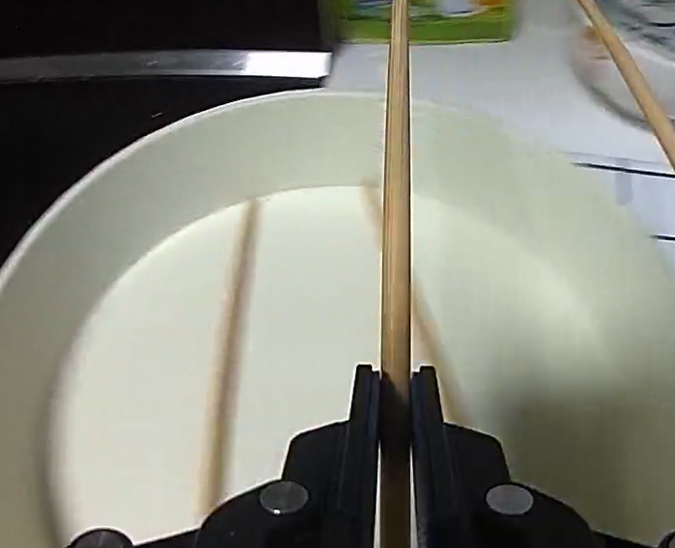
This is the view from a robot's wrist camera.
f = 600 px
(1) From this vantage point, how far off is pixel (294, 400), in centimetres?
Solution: That's 25 cm.
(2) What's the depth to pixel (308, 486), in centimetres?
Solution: 9 cm.
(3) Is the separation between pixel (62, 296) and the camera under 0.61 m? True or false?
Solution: True
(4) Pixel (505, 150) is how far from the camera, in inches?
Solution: Approximately 10 in.
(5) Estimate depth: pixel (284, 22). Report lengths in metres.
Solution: That's 0.37 m.
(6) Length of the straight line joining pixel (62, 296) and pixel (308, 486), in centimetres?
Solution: I get 21 cm.
